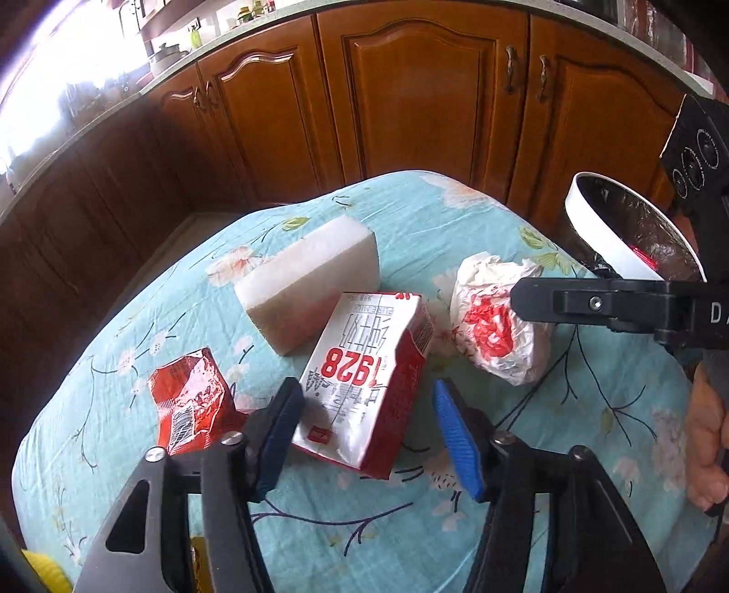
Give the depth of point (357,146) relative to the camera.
59.4 centimeters or so.

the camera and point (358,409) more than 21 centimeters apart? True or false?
false

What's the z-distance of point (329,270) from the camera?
13.6 centimeters from the camera.

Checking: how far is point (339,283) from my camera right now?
Estimated at 14.2 centimeters.

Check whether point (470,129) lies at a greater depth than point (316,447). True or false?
true

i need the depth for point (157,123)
That's 66.7 centimeters.

